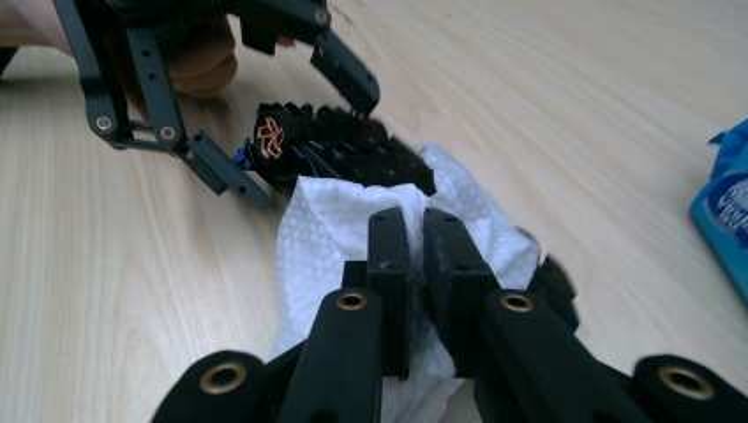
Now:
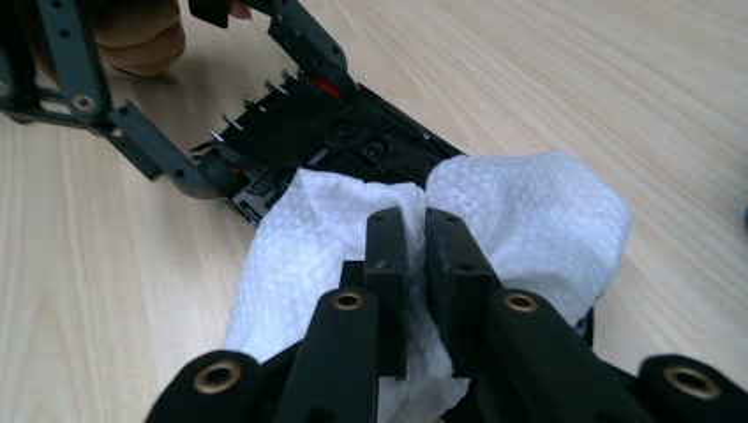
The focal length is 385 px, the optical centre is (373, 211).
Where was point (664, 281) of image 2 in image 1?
[630, 253]
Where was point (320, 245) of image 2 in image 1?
moved
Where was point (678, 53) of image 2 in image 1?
[641, 91]
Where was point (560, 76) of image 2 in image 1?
[550, 102]
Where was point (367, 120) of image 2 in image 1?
moved
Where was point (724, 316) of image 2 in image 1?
[672, 279]
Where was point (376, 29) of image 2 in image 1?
[398, 55]
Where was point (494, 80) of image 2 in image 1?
[498, 102]
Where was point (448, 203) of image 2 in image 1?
moved
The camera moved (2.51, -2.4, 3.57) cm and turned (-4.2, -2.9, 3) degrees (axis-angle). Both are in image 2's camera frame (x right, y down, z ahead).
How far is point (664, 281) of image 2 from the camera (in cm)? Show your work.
Match in image 1: (630, 253)
Lens distortion: small
Corrected for the turn = (630, 253) rotated by (4.2, 2.9, -3) degrees = (659, 211)
Shift in y = 211 - 281 = -70 px
Pixels from centre = 211 - 211 = 0 px
Depth = (focal length · move down - pixels from centre · move ahead) / shift = (385 · (-2.4) - 0 · 3.57) / (-70) = (-924 - 0) / (-70) = -924 / (-70) = 13.2 cm
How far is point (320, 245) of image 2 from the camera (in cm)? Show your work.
Match in image 1: it moved, so can't triangulate
Depth by eye ≈ 9.2 cm
